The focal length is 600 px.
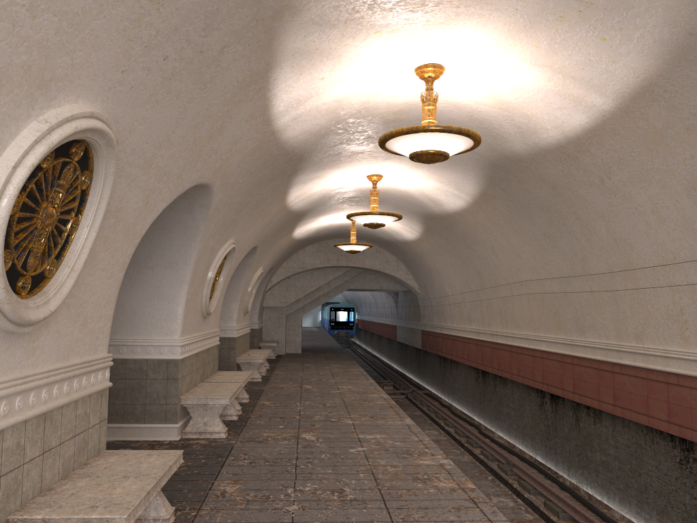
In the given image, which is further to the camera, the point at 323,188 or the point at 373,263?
the point at 373,263

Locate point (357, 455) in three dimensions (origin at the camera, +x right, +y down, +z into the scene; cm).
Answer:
(10, 215, 667)

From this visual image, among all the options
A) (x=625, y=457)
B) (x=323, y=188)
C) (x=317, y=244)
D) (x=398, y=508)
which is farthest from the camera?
(x=317, y=244)

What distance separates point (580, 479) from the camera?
29.6ft

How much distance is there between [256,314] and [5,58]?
17279mm

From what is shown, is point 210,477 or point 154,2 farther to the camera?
point 210,477

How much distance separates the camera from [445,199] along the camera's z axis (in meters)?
11.2

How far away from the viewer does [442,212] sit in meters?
12.2

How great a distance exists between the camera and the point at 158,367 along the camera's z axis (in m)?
7.38

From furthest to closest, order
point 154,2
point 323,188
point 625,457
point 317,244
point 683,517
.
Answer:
1. point 317,244
2. point 323,188
3. point 625,457
4. point 683,517
5. point 154,2

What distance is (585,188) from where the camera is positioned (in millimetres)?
7239

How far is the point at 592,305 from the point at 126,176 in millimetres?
6663

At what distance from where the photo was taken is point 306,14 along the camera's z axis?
4297 mm

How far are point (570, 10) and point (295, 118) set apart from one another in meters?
2.93

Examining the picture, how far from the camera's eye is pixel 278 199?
32.6 feet

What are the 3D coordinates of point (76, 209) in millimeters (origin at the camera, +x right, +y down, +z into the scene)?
(-1576, -302, 3498)

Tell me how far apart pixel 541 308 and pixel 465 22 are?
20.9 feet

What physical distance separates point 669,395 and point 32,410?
6.33 meters

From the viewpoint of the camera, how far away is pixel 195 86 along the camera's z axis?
13.6ft

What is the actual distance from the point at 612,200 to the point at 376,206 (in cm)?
459

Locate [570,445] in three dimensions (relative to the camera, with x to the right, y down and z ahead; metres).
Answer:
(3.46, 2.86, 9.42)

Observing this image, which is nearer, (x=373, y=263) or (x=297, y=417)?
(x=297, y=417)

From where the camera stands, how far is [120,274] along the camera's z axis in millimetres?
4735
